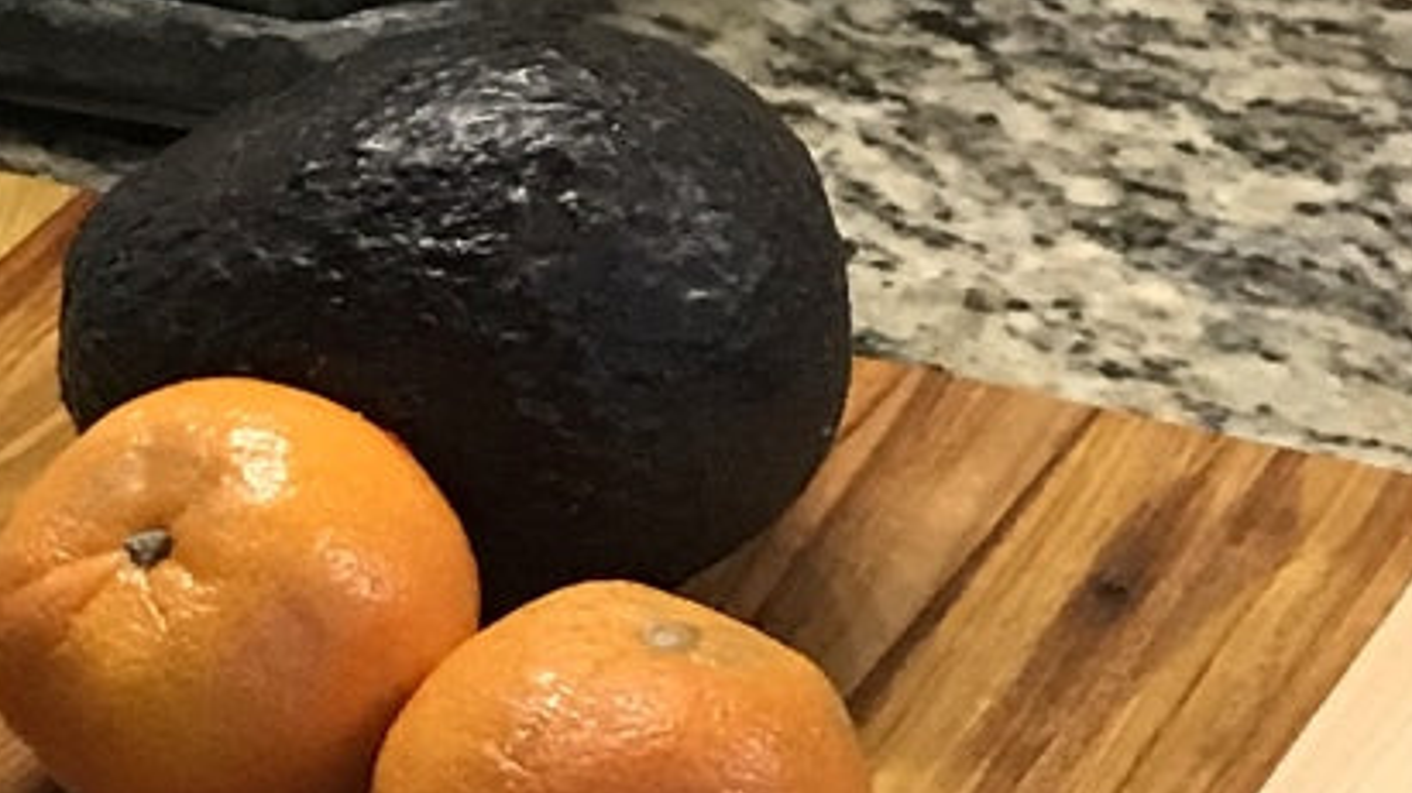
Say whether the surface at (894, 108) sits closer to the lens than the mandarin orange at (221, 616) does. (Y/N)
N
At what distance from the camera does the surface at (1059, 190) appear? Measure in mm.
about 1433 millimetres
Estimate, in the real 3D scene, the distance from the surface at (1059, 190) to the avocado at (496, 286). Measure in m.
about 0.386 metres
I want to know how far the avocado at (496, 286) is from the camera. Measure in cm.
about 106.9 centimetres
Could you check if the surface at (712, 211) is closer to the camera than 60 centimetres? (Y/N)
N
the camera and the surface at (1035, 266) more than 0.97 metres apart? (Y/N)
Y
